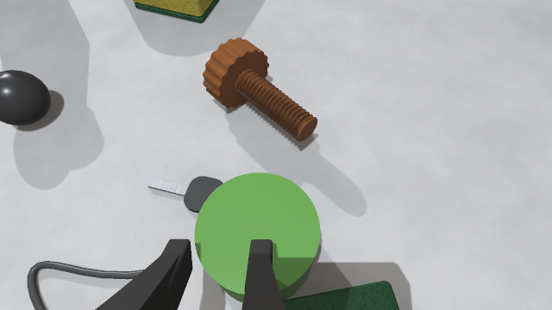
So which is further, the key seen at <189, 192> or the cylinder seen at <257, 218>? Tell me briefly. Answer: The key.
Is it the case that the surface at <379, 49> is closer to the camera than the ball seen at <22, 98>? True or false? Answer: false
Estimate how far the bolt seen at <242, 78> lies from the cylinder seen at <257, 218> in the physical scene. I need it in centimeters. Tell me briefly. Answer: approx 11cm
